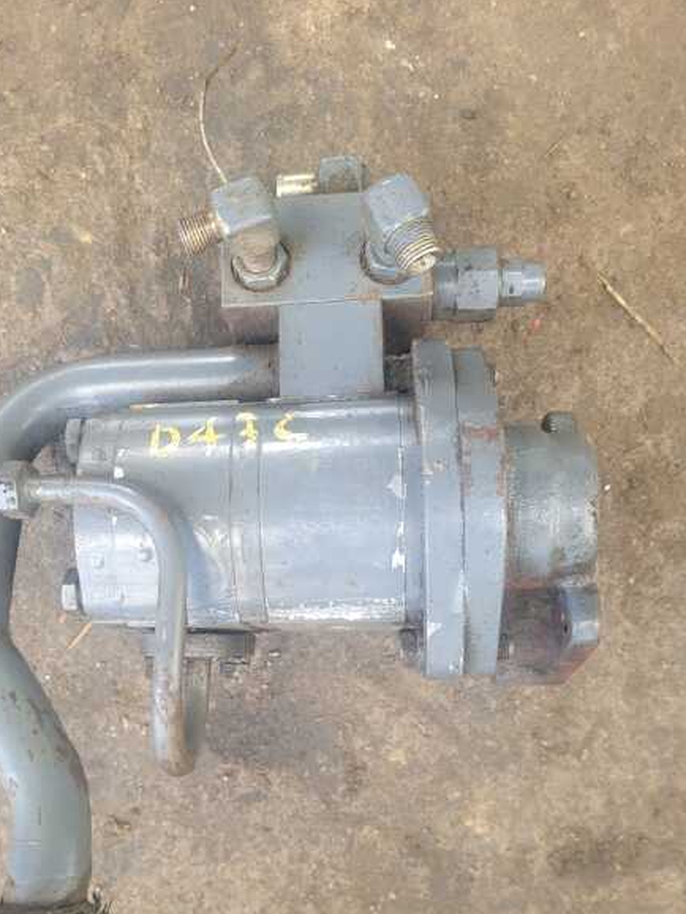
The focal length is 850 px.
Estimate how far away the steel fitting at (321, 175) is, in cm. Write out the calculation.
Edges: (275, 179), (367, 172)
Actual size ≈ 4.3 cm
Apparent size = √((367 − 275)² + (179 − 172)²) = 92 px
Distance = focal length × actual size / apparent size = 850 × 4.3 / 92 = 39.7 cm
